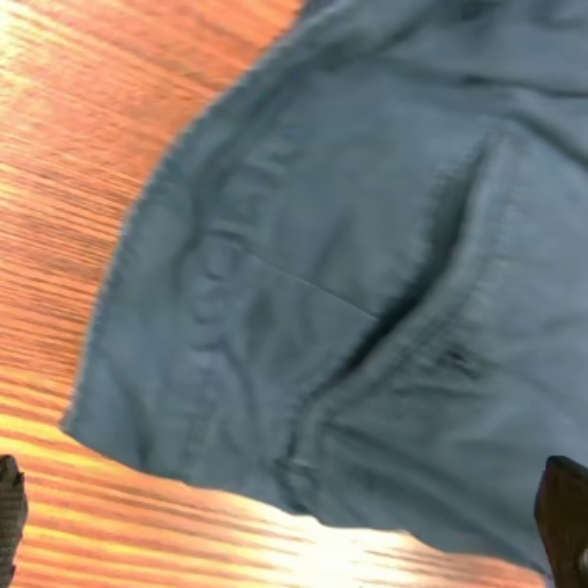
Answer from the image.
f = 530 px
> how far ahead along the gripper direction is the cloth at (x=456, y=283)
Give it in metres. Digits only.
0.108
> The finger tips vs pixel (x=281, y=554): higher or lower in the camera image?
higher
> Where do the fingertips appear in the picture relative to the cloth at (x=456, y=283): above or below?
below
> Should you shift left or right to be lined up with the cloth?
right
